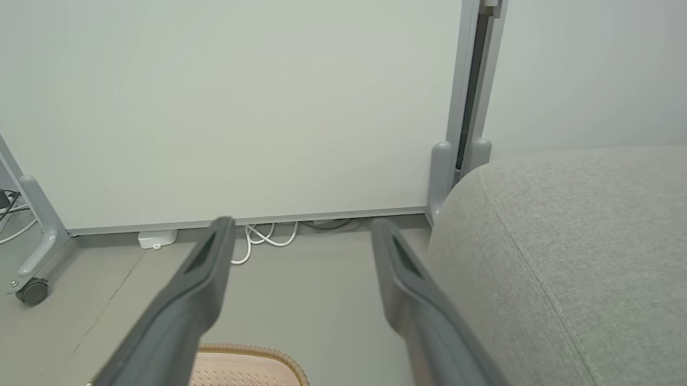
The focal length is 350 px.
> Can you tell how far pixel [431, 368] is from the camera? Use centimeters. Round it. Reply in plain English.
Pixel [431, 368] is at a depth of 6cm.
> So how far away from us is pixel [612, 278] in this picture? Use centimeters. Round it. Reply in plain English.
Pixel [612, 278] is at a depth of 27cm.
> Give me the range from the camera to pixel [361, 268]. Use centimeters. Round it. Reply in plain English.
The camera is separated from pixel [361, 268] by 77cm.
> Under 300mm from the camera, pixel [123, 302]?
Nope.
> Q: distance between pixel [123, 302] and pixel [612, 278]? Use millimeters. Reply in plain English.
The direct distance between pixel [123, 302] and pixel [612, 278] works out to 829mm.
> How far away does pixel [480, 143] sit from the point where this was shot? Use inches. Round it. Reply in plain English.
Pixel [480, 143] is at a depth of 29in.
